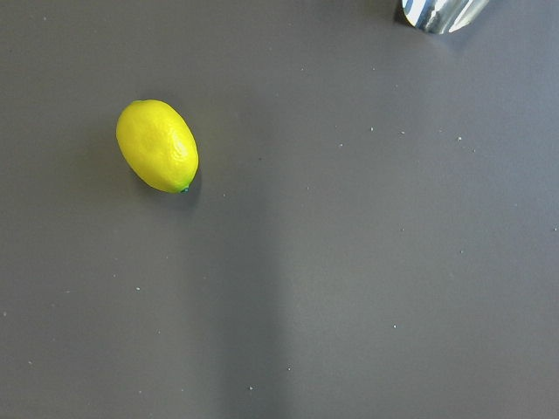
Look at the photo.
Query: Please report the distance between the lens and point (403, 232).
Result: 39.0 centimeters.
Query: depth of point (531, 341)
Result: 38.6 centimeters.
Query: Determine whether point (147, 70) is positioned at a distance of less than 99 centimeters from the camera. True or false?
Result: True.
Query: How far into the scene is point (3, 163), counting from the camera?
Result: 42.4 centimeters.
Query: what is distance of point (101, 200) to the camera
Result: 41.7 centimeters.
